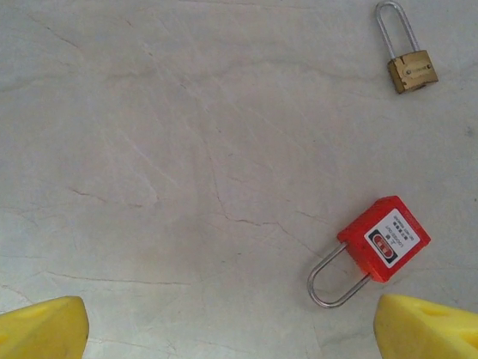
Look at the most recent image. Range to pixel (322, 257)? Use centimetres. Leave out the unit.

23.3

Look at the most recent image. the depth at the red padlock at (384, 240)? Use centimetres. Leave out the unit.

22.0

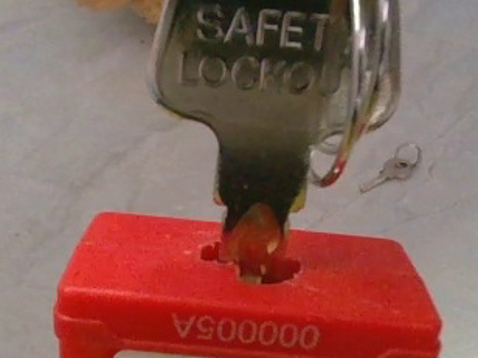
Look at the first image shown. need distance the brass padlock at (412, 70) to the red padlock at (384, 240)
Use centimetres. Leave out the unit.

12.7

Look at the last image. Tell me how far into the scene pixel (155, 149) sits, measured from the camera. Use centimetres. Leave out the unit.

34.4

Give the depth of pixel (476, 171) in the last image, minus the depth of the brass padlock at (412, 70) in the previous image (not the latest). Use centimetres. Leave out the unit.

8.9

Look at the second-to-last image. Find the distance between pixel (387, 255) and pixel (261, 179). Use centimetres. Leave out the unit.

9.5

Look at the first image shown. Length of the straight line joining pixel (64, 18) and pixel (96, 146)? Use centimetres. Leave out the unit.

9.4

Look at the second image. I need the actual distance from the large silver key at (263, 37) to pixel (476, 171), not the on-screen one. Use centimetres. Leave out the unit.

30.6

